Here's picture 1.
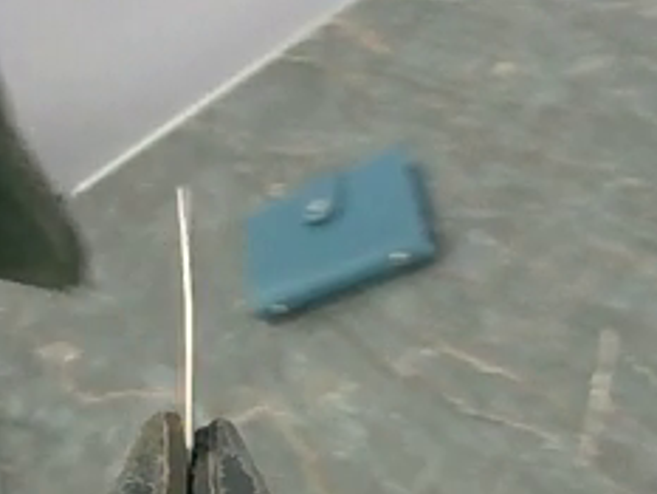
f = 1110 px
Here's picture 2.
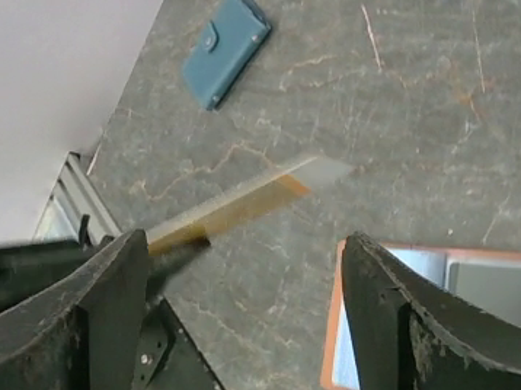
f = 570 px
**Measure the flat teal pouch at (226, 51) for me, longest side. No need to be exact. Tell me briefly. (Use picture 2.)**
About 11 centimetres.

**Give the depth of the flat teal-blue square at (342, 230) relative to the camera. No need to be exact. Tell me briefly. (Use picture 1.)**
Close to 60 centimetres.

